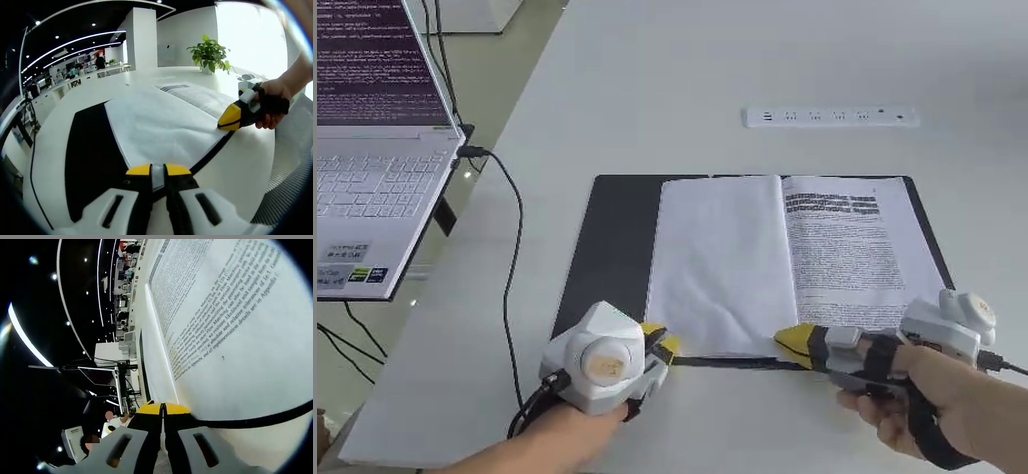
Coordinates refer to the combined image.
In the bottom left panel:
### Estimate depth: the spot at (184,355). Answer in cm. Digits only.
8.6

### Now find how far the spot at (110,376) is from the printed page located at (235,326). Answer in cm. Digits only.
67.5

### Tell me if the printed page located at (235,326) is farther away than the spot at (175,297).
Nope

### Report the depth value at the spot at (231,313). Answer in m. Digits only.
0.036

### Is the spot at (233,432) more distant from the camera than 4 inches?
Nope

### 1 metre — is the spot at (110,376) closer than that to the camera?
Yep

